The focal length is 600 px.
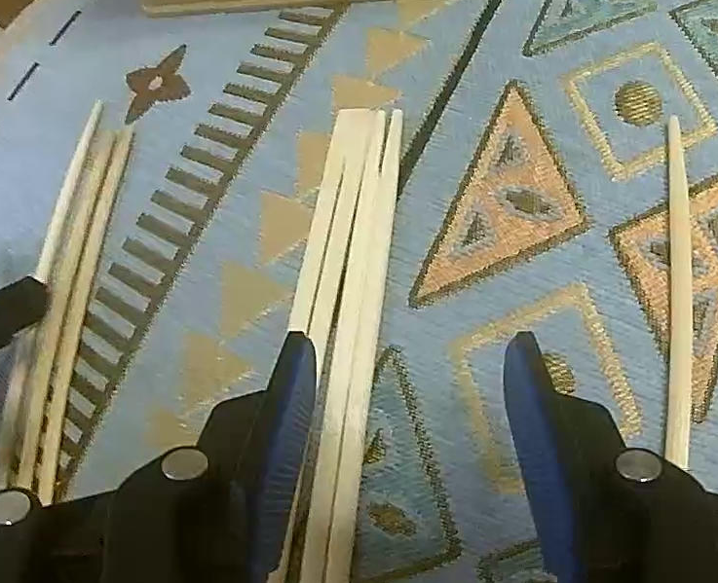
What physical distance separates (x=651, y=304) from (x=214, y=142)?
0.166 metres

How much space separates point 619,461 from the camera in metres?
0.081

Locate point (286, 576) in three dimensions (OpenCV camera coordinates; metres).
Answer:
(-0.022, 0.082, 0.157)

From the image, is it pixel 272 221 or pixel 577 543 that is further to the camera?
pixel 272 221

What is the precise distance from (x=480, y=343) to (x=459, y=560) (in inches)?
2.43

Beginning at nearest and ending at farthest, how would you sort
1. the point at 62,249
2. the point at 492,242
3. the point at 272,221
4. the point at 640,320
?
1. the point at 640,320
2. the point at 492,242
3. the point at 272,221
4. the point at 62,249

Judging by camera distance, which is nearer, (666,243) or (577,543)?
(577,543)

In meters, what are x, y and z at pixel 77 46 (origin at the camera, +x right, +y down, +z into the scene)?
(-0.157, -0.127, 0.280)

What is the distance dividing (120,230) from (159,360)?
59 millimetres

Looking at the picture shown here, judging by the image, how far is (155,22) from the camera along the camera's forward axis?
26.6 centimetres

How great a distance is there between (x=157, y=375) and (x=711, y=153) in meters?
0.197

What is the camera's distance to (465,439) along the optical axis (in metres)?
0.158

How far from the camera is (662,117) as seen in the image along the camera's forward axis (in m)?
0.175

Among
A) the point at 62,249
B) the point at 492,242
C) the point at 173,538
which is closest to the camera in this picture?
the point at 173,538

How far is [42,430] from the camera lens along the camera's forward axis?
0.638 ft

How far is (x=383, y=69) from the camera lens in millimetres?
214

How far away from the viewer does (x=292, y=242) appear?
196mm

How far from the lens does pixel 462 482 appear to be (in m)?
0.155

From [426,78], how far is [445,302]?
0.087m

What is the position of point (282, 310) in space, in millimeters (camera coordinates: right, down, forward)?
(-24, 6, 188)

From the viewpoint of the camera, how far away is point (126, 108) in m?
0.246

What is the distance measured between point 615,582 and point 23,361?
8.51 inches

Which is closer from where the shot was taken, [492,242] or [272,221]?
[492,242]
